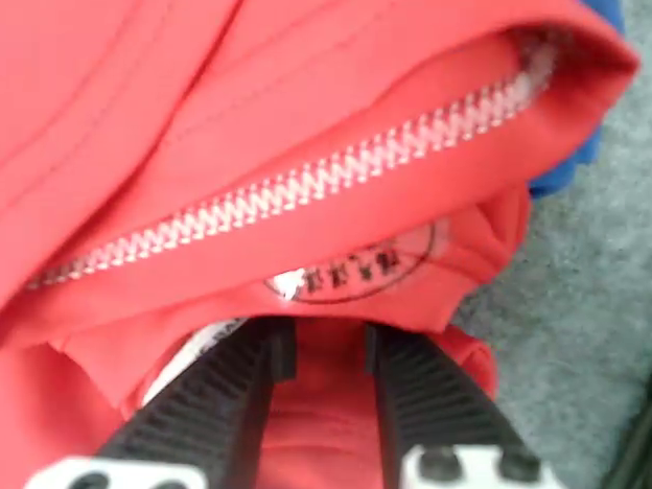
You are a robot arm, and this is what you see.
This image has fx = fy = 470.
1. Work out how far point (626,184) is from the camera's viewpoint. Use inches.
Around 4.7in.
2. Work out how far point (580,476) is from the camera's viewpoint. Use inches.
Around 5.8in.
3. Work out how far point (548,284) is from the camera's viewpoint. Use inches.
Around 4.9in.
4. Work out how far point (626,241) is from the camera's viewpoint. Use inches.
Around 4.9in.
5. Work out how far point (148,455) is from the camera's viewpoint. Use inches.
Around 3.1in.
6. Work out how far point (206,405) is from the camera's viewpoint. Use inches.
Around 3.6in.
